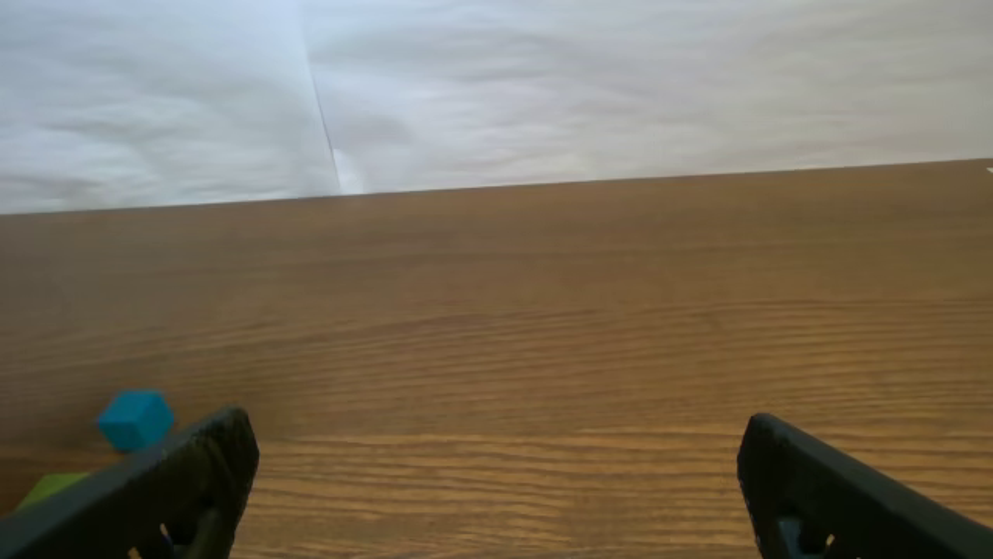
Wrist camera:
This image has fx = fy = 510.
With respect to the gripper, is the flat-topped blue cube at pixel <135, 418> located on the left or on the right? Left, judging by the image.
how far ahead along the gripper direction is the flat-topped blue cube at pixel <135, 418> Looks like 12.9 cm.
